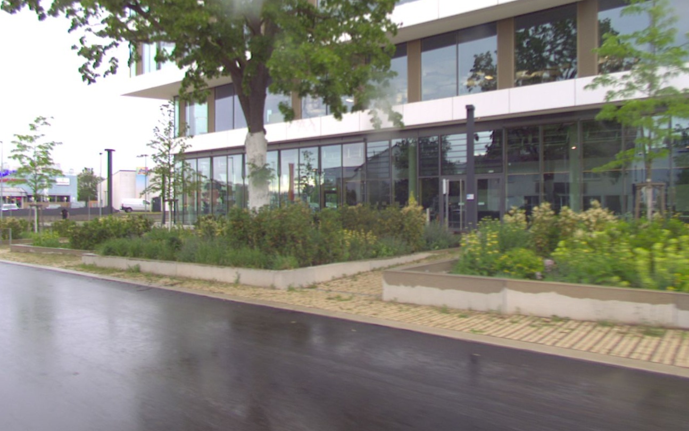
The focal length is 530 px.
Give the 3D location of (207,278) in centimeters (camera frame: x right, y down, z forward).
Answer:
(-287, 128, 1108)

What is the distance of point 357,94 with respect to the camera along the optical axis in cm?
1131

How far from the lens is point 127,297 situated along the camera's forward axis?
12.9 metres

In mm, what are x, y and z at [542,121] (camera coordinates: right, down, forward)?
(8546, -3979, 23021)

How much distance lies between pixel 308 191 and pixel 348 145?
16495 mm

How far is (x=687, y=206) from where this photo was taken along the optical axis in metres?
20.1

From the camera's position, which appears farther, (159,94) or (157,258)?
(159,94)

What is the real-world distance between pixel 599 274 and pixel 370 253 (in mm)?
6880

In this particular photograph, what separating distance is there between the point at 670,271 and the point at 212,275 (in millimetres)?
8030

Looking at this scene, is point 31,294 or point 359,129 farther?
point 359,129

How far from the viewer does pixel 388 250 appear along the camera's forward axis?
13.6 meters

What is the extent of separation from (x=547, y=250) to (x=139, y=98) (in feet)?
112

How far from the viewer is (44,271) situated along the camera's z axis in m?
13.8

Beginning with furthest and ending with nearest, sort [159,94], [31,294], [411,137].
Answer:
[159,94] → [411,137] → [31,294]

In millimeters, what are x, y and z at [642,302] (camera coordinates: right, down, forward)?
(3546, 1004, 6398)

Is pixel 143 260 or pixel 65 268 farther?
pixel 65 268

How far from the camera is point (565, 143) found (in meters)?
33.5

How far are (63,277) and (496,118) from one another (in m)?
18.5

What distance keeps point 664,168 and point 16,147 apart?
30447 mm

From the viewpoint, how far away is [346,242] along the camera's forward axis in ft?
41.0

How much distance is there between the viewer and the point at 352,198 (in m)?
70.3

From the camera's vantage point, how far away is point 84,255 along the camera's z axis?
16.9 m

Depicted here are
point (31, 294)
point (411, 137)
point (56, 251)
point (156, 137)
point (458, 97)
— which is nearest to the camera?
point (31, 294)
